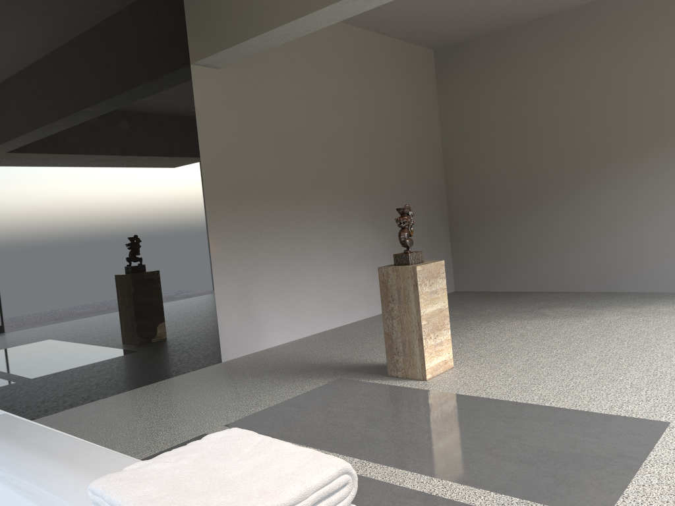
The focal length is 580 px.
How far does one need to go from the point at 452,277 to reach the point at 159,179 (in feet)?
13.8

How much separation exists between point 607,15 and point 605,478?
526 centimetres

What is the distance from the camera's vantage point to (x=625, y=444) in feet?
7.73

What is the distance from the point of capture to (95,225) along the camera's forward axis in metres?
3.85

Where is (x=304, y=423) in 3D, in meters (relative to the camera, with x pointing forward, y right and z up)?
(2.98, -0.17, -0.90)

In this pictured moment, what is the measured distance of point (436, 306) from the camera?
3.63 m

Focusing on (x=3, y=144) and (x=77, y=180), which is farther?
(x=77, y=180)

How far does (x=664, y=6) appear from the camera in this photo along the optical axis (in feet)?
18.3

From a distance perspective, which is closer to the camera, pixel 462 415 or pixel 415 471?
pixel 415 471

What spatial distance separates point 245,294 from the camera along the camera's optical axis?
15.7ft

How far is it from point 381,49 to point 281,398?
4.30 meters

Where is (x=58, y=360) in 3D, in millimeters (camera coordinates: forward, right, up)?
(3626, -1728, -705)

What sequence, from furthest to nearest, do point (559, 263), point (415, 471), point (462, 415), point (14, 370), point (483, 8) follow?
point (559, 263) → point (483, 8) → point (14, 370) → point (462, 415) → point (415, 471)

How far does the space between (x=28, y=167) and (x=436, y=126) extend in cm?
488

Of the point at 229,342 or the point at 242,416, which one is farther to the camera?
the point at 229,342

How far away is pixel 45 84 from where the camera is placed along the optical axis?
12.0 feet

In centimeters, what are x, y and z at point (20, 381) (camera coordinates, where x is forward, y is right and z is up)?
(345, -187, -80)

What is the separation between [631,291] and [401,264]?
11.6 feet

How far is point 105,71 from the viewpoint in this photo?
12.9 feet

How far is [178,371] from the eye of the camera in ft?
14.0

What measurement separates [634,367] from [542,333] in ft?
3.68

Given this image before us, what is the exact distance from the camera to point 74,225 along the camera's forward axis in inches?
147

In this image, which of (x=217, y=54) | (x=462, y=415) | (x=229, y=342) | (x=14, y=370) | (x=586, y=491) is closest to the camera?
(x=586, y=491)
